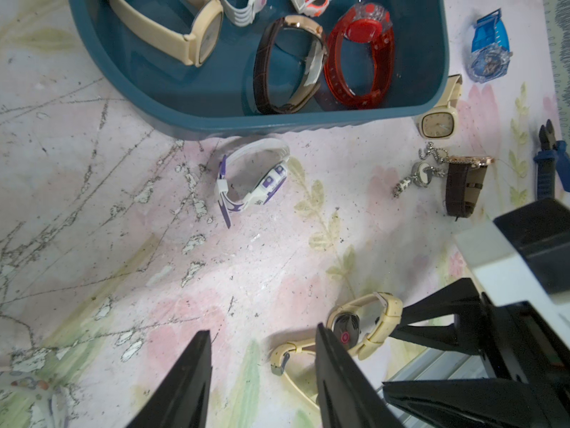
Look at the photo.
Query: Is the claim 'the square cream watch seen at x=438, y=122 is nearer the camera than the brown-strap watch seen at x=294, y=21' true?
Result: no
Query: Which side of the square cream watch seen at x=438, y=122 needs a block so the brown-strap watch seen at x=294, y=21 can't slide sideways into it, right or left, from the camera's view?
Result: left
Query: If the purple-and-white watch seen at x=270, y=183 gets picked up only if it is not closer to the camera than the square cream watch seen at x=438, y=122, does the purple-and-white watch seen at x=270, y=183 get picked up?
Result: no
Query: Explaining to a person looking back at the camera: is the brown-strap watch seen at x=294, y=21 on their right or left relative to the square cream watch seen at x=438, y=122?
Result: right
